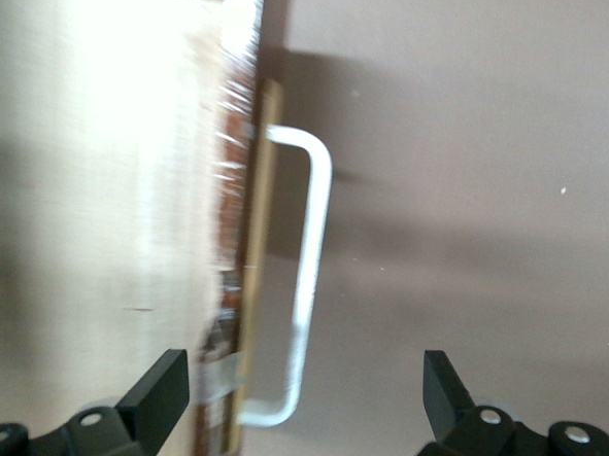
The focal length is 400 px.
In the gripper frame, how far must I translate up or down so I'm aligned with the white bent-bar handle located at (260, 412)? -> Go 56 mm down.
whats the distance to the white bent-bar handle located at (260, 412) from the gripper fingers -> It measures 85 mm.
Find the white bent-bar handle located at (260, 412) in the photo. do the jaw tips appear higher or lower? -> The jaw tips are higher in the photo.
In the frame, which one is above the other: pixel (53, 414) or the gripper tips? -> In the frame, the gripper tips are above pixel (53, 414).
